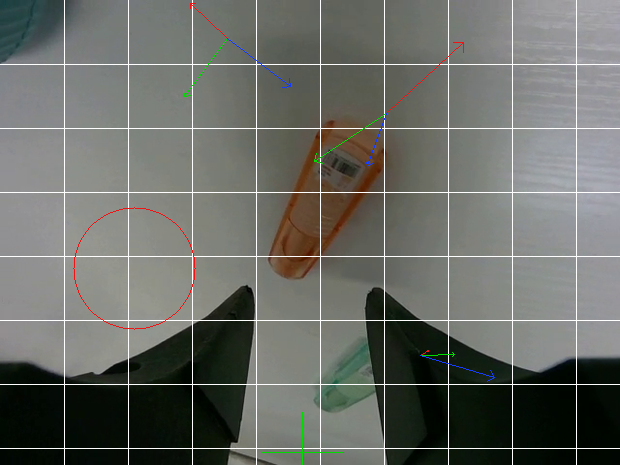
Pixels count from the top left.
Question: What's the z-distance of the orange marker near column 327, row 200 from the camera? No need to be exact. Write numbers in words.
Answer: Fifteen centimetres.

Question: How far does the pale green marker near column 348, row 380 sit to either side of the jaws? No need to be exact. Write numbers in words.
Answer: Right by two centimetres.

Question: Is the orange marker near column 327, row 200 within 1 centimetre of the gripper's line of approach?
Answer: Nope.

